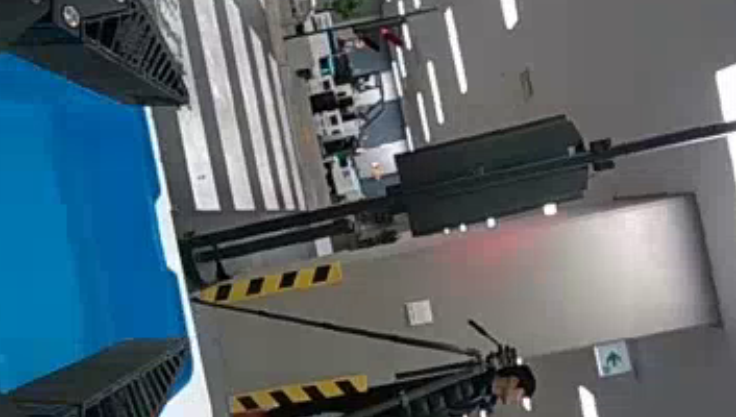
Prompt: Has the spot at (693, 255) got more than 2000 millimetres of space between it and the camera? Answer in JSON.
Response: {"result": true}

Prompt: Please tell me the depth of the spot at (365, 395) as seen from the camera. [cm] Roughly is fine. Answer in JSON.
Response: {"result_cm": 276}

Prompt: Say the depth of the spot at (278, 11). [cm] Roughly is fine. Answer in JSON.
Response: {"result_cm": 692}

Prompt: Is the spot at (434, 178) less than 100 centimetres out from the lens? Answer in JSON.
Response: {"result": false}

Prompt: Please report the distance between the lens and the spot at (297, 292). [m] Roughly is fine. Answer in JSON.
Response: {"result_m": 2.50}

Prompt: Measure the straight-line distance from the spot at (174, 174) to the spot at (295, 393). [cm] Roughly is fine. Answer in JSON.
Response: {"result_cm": 139}

